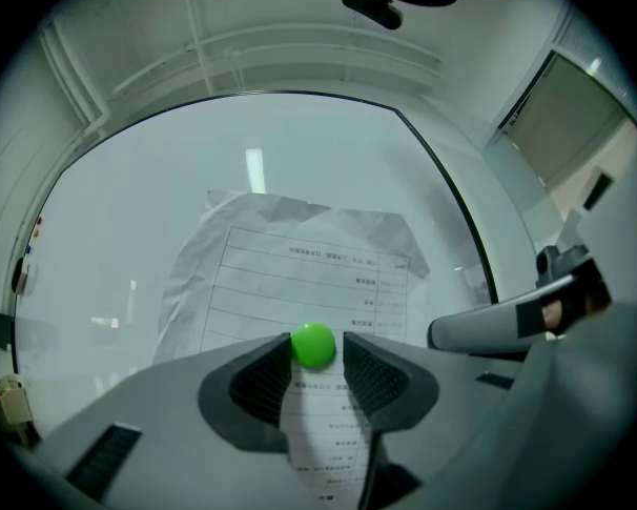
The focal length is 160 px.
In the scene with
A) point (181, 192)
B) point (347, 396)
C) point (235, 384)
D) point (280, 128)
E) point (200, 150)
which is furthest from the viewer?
point (280, 128)

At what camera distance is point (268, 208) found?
0.133 m

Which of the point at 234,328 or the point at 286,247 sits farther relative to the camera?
the point at 286,247

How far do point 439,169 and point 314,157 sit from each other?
22.0cm

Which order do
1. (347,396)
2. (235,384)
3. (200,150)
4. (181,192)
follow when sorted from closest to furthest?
(235,384), (347,396), (181,192), (200,150)

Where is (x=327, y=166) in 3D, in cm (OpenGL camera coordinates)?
(1.0, 9.9, -16.4)

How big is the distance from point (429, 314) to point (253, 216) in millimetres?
180

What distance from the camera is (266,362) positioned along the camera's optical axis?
73mm

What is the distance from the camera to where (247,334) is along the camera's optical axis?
0.097 meters

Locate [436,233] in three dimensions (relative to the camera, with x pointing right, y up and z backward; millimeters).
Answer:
(136, 24, -158)

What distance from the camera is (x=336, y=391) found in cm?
9.3

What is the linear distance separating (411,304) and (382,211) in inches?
3.66

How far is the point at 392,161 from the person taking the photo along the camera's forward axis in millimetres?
191

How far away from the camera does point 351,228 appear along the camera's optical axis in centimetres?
13.9

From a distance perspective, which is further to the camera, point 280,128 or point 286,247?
point 280,128

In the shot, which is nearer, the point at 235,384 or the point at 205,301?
the point at 235,384

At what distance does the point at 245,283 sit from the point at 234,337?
3.9 centimetres

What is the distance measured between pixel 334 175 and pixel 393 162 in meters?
0.101

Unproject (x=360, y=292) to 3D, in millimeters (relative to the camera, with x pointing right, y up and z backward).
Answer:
(32, -30, -120)

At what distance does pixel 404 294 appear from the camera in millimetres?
125

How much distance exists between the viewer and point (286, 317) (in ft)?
0.347

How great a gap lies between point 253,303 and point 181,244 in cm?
8.3

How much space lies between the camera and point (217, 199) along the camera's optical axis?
0.130 m
